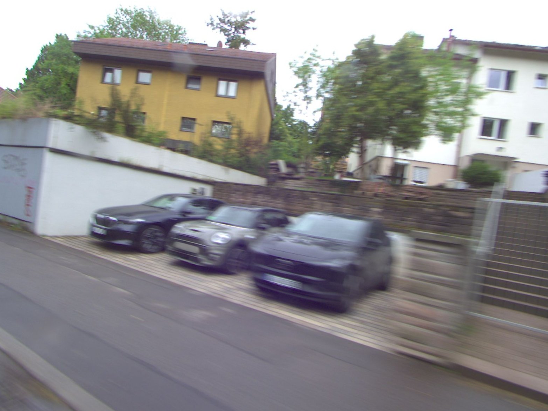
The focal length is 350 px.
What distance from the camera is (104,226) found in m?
7.95

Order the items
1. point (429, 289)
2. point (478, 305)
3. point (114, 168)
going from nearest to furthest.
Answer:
1. point (429, 289)
2. point (478, 305)
3. point (114, 168)

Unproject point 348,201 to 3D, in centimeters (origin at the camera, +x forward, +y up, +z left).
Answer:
(1086, 11, -227)

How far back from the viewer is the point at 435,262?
396 cm

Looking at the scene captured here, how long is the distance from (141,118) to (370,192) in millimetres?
7685

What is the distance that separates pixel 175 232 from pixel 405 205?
6396 millimetres

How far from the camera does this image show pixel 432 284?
3928 millimetres

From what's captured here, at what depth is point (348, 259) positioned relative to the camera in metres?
5.35

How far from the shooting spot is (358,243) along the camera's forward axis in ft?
20.0

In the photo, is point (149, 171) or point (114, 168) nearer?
point (114, 168)

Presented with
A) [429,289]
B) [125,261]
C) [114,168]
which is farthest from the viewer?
[114,168]

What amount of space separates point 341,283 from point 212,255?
9.19ft

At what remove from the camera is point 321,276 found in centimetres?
514

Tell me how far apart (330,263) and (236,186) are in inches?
334

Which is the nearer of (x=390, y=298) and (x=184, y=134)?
(x=390, y=298)

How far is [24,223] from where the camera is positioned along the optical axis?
9.04 metres

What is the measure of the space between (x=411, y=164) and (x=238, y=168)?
12317 millimetres

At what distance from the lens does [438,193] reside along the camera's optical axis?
1341 centimetres

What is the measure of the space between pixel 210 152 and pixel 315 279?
10.0 metres

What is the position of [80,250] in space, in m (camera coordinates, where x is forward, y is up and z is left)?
(7.45, -0.97, 4.31)

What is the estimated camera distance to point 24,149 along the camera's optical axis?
9390 mm

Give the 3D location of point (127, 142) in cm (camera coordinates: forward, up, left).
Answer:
(1062, 188, 456)

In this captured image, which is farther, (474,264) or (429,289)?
(474,264)
